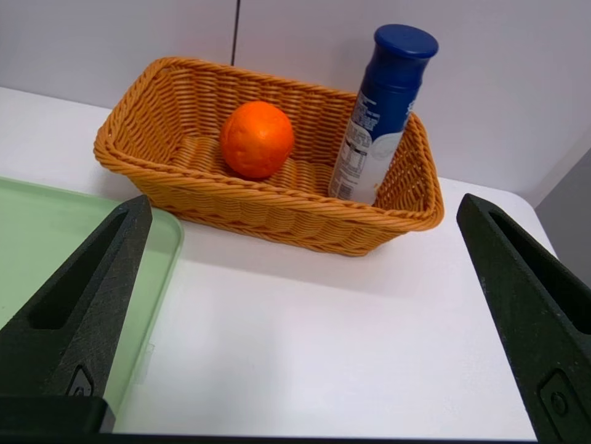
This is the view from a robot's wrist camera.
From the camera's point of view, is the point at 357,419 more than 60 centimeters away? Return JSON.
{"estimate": false}
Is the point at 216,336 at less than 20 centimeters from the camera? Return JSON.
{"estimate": false}
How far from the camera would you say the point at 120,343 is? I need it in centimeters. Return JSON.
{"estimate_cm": 28.7}
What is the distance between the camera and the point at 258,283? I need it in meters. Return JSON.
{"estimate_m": 0.353}
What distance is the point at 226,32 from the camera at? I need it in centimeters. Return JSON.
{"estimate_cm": 41.4}
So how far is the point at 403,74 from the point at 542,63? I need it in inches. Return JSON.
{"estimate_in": 8.5}
